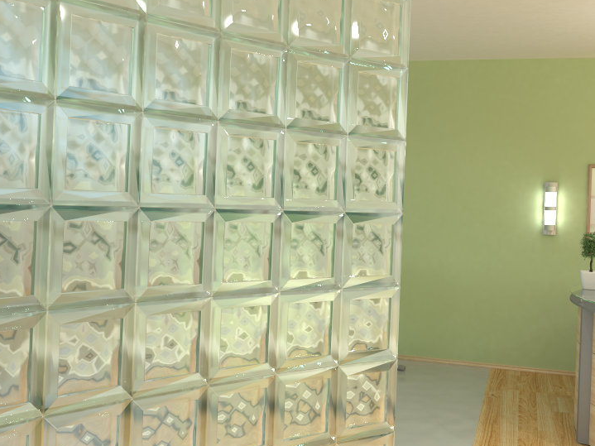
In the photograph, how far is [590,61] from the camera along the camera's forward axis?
26.1ft

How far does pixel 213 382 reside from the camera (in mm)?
1693

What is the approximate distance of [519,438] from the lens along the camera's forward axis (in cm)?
584

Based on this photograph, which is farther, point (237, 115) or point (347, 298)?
point (347, 298)

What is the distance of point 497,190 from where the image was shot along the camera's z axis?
8281mm

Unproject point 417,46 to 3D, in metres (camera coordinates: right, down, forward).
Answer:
(1.28, -1.88, 7.75)

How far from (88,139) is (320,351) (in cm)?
81

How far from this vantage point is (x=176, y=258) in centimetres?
162

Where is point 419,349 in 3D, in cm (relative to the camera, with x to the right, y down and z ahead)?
(142, 147, 858)

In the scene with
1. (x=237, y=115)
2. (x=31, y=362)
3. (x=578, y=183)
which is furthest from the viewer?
(x=578, y=183)

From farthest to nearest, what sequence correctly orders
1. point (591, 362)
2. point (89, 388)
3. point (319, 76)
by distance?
point (591, 362) → point (319, 76) → point (89, 388)

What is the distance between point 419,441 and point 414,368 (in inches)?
98.6

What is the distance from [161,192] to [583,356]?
4979 mm

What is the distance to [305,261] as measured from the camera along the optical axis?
1.85 metres

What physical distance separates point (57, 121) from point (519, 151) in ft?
24.4

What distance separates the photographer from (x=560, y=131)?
8062 millimetres

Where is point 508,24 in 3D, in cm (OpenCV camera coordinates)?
(193, -182, 664)

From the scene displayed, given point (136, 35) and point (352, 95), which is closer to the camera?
point (136, 35)

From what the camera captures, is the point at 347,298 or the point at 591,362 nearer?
the point at 347,298

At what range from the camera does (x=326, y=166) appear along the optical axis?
187cm

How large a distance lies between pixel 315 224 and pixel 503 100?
22.7 ft

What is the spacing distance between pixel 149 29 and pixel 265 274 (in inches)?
24.7

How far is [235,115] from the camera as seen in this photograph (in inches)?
66.6
